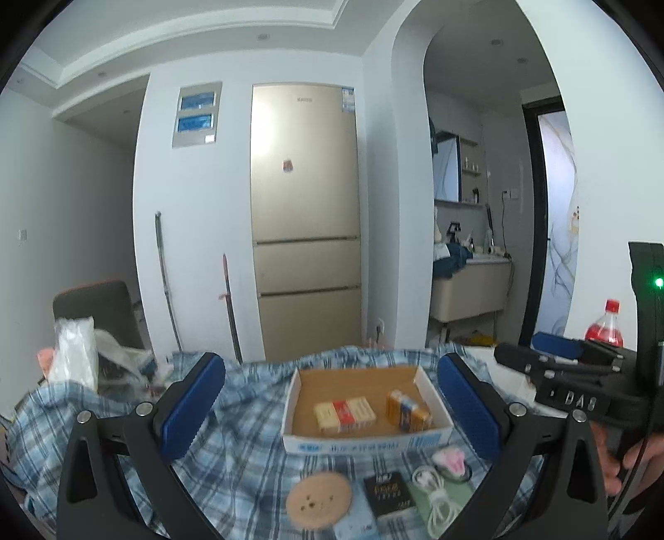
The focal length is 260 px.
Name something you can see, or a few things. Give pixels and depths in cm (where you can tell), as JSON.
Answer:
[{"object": "blue plaid cloth", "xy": [241, 449], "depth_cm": 29.4}, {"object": "white cable", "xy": [436, 499]}, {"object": "yellow-red packet", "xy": [343, 411], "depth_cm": 36.4}, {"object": "fridge", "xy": [307, 216], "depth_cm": 116.2}, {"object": "shallow cardboard box", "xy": [432, 391], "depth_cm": 38.2}, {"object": "pink-white hair tie", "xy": [450, 459]}]

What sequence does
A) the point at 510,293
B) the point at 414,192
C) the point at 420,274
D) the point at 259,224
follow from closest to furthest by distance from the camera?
the point at 259,224 → the point at 414,192 → the point at 420,274 → the point at 510,293

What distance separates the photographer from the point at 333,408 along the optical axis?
0.37 metres

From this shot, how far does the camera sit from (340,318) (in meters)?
1.30

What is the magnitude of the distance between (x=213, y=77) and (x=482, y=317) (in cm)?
310.9

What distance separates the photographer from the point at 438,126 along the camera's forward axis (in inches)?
68.03

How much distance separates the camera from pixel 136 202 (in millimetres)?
1333

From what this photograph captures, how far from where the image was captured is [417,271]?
144.9 cm

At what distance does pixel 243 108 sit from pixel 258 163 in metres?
0.77

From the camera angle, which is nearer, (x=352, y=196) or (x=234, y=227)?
(x=352, y=196)

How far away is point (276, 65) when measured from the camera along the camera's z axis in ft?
4.42

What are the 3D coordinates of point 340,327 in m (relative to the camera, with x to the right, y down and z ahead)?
(0.041, 0.248, 1.312)

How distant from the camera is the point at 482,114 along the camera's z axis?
69.36 inches

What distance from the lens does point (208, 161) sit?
4.631ft

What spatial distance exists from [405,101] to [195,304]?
1.90m

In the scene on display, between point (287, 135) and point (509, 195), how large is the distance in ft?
6.10

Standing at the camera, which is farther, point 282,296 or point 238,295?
point 238,295

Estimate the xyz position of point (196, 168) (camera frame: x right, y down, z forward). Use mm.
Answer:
(-899, -742, 1402)
